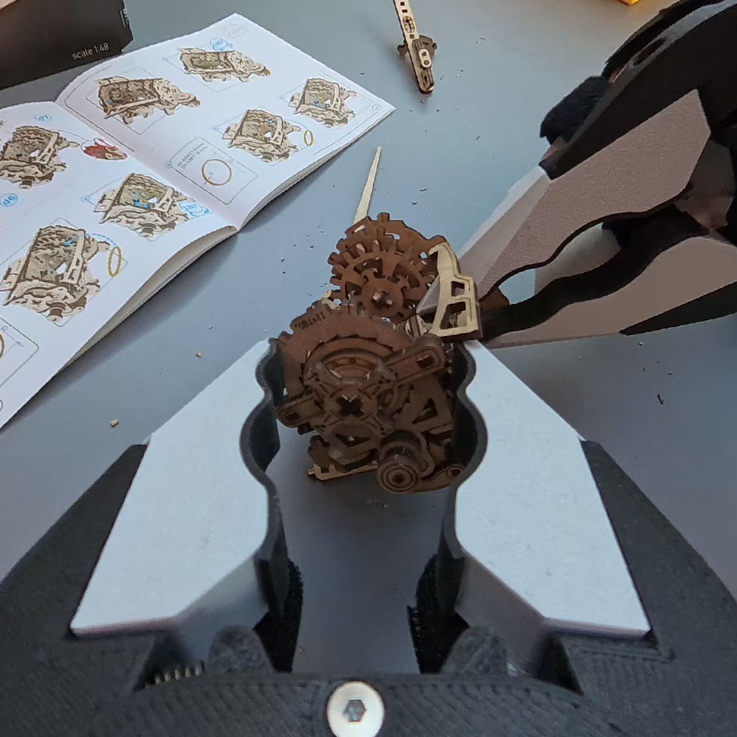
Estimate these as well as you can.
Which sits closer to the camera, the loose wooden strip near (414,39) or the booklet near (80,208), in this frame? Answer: Going with the booklet.
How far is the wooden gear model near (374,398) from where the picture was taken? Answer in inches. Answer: The camera is 5.2 inches from the wooden gear model near (374,398).
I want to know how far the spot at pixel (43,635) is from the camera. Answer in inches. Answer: Depth: 2.4 inches.
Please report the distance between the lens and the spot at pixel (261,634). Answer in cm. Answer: 17.1 centimetres from the camera.
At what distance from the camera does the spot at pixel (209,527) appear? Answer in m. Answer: 0.075 metres or so.
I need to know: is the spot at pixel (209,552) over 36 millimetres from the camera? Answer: Yep
